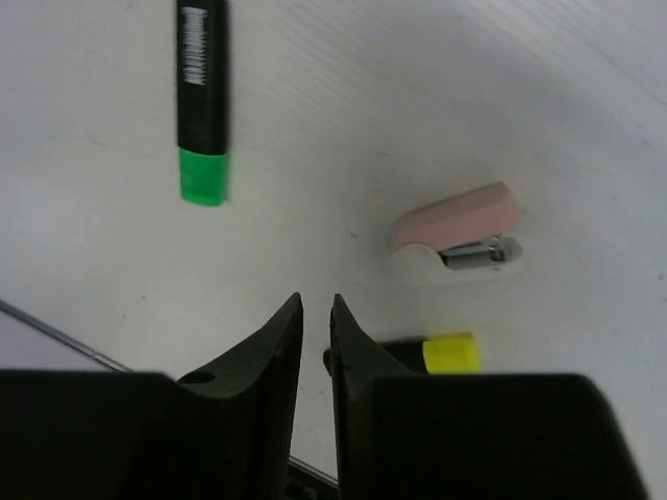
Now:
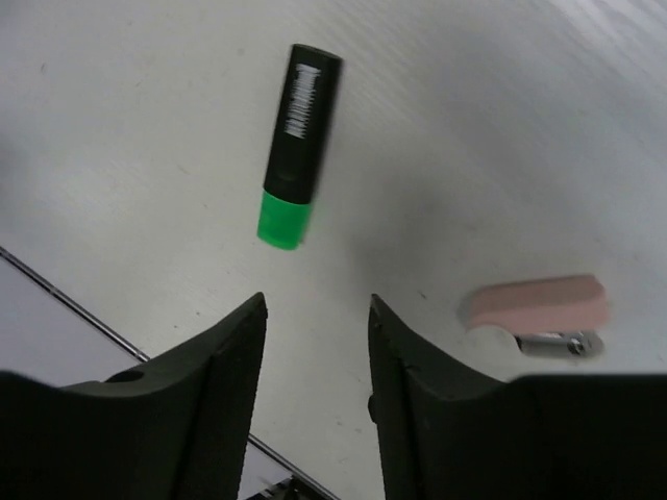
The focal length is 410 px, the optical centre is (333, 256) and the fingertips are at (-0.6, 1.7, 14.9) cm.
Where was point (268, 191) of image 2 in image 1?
[182, 147]
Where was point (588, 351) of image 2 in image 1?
[507, 257]
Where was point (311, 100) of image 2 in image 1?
[204, 43]
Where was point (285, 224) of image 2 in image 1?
[206, 181]
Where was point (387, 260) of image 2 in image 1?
[310, 203]
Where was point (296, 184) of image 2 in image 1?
[207, 134]
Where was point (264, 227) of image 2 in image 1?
[187, 188]
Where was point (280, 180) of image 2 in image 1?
[191, 132]
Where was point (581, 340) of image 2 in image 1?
[499, 246]
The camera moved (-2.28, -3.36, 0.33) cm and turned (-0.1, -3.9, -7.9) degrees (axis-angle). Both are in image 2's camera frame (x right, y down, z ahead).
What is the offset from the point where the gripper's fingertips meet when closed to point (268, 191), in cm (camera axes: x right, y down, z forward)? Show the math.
Same point in image 1: (182, 147)
Lens distortion: small
Corrected for the turn = (182, 147) rotated by (0.1, 3.9, 7.9) degrees = (229, 131)
Parallax in y = 131 - 191 = -60 px
Pixels from centre = 131 - 256 = -125 px
Depth = (focal length * move down - pixels from centre * move ahead) / parallax = (410 * (-3.36) - (-125) * 0.33) / (-60) = (-1377.6 - (-41.25)) / (-60) = -1336.35 / (-60) = 22.3 cm
Right of the camera = (x - centre x) * depth / focal length = (268 - 333) * 22.3 / 410 = -3.5 cm
Down from the camera = (y - centre y) * depth / focal length = (191 - 256) * 22.3 / 410 = -3.5 cm
Offset = (right, down, depth) - fingertips = (-3.5, -3.5, 22.3) - (-0.6, 1.7, 14.9) = (-2.9, -5.2, 7.4) cm
Would closing now pinch that exact spot? no
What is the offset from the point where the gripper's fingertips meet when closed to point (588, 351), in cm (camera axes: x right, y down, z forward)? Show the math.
Same point in image 1: (507, 257)
Lens distortion: small
Corrected for the turn = (507, 257) rotated by (0.1, 3.9, 7.9) degrees = (539, 283)
Parallax in y = 283 - 351 = -68 px
Pixels from centre = 283 - 256 = 27 px
Depth = (focal length * move down - pixels from centre * move ahead) / parallax = (410 * (-3.36) - 27 * 0.33) / (-68) = (-1377.6 - 8.91) / (-68) = -1386.51 / (-68) = 20.4 cm
Right of the camera: about 12.9 cm
Down from the camera: about 4.8 cm
Offset = (right, down, depth) - fingertips = (12.9, 4.8, 20.4) - (-0.6, 1.7, 14.9) = (13.5, 3.1, 5.5) cm
Would closing now pinch that exact spot? no
